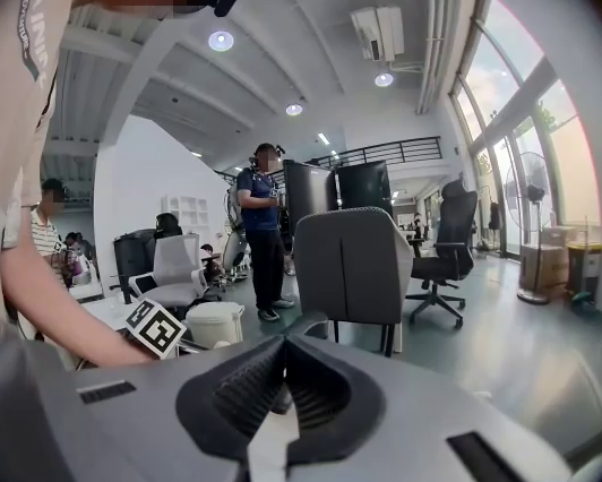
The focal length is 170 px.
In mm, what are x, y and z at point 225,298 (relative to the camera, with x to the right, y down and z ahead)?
(-1045, 797, 2163)

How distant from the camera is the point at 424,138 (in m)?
4.254

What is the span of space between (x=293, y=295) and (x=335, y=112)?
660.5cm

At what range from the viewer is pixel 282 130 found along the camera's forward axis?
6551mm

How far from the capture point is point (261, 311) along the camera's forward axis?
5.036 feet

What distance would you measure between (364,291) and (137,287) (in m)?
1.542

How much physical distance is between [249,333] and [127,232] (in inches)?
97.88

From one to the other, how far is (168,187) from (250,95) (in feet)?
15.592

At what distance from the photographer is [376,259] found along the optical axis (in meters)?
0.515

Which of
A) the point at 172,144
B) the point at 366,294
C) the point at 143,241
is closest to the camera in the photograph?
the point at 366,294

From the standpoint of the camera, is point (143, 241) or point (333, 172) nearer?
point (333, 172)

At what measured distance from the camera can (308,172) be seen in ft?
3.522

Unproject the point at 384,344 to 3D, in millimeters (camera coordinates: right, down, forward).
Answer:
(531, 636, 916)

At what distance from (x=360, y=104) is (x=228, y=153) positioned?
615.4 centimetres

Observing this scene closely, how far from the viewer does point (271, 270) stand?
60.33 inches

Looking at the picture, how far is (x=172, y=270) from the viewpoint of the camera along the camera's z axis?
1256 millimetres

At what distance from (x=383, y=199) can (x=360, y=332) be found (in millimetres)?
973

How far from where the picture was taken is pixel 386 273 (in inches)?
20.17

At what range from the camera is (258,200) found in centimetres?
132.4

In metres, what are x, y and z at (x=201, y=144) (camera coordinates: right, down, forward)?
(-4.379, -4.465, 6.455)

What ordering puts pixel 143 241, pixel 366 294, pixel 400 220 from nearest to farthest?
1. pixel 366 294
2. pixel 143 241
3. pixel 400 220

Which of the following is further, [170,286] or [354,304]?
[170,286]
